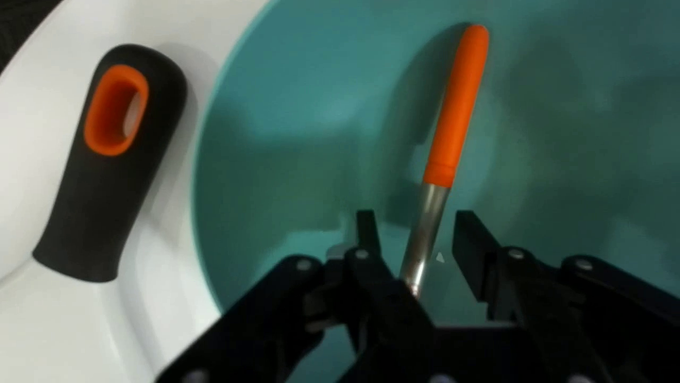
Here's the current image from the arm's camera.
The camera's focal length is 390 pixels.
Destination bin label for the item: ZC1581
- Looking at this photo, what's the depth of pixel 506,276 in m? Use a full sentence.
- The estimated depth of pixel 506,276 from the camera is 0.112 m.
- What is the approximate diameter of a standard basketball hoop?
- A standard basketball hoop has an inside diameter of about 18 inches, or roughly 46 centimetres.
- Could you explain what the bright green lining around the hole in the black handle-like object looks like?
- The lining around the hole is orange, not green.
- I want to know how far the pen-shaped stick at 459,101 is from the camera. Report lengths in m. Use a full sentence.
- The pen-shaped stick at 459,101 sits 0.146 m from the camera.
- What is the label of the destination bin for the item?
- ZC1581
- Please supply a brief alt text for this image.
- Gripper over an orange-tipped metallic stick
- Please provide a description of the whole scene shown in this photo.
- A dark gripper reaches in from the bottom of the view over a smooth teal surface with a curved edge, where a slender object with an orange end and a metallic shaft is positioned between its fingers. To the left, a black handle-like object with an orange-lined hole rests on a white surface.
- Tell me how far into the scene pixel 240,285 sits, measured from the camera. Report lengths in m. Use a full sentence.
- Pixel 240,285 appears at a camera distance of 0.129 m.
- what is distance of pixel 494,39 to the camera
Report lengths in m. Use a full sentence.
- Looking through the camera, pixel 494,39 is about 0.153 m away.
